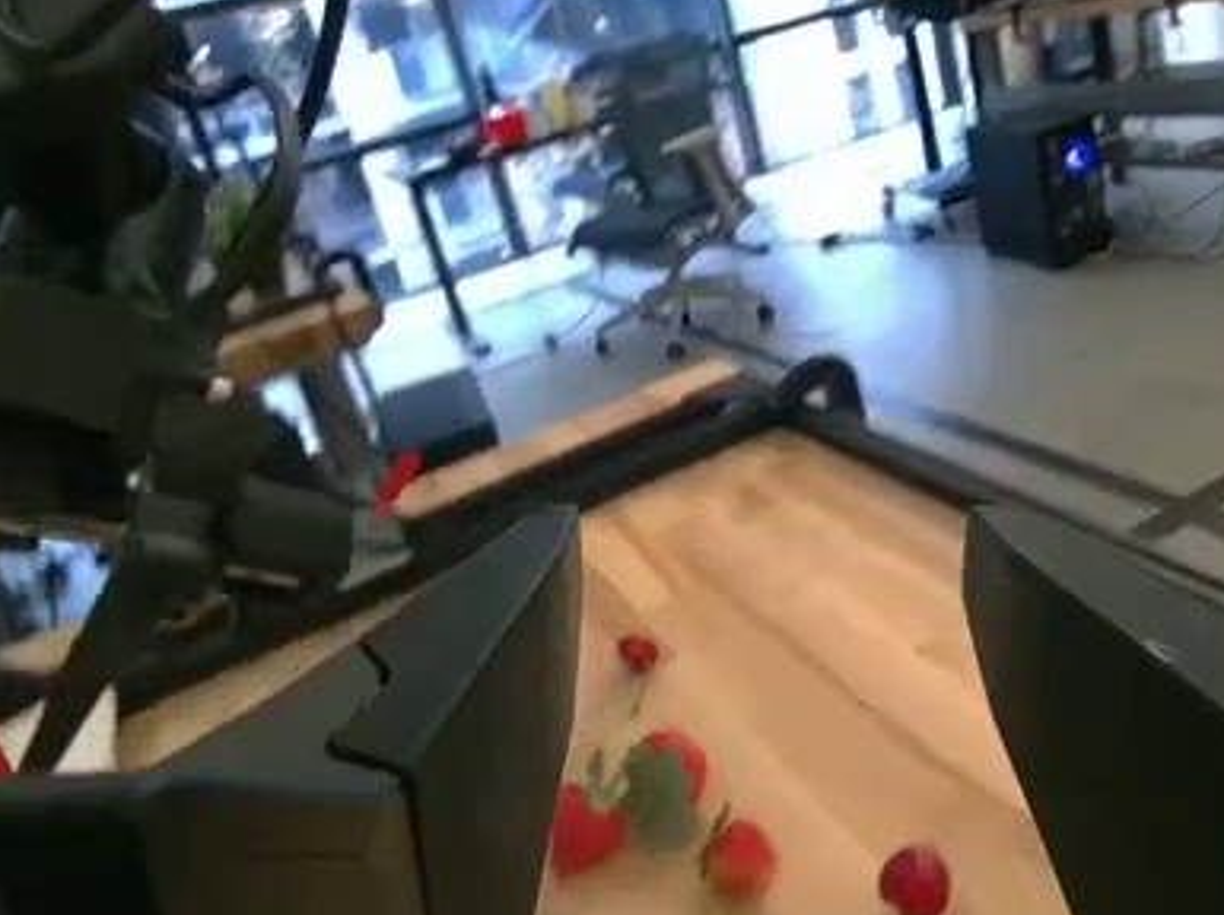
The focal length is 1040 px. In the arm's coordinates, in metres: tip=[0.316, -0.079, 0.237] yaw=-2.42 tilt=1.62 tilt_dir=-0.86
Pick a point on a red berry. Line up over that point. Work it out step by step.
Red berry: pixel (914, 884)
Spot straight below the gripper: below the image
Gap right in the image ≈ 0.005 m
Gap up in the image ≈ 0.182 m
Image right, in the arm's axes = (cos(yaw), sin(yaw)) = (cos(-2.42), sin(-2.42)) = (-0.751, -0.661)
Image up, in the arm's axes = (-sin(yaw), cos(yaw)) = (0.661, -0.751)
Move = gap right * image right + gap up * image up = 0.005 * (-0.751, -0.661) + 0.182 * (0.661, -0.751) = (0.117, -0.140) m
New position = tip + move = (0.316, -0.079) + (0.117, -0.140) = (0.433, -0.219) m
Length of the move = sqrt(0.117^2 + (-0.140)^2) = 0.182 m
Lined up to begin with (within 0.02 m)? 0.182 >= 0.02, so no
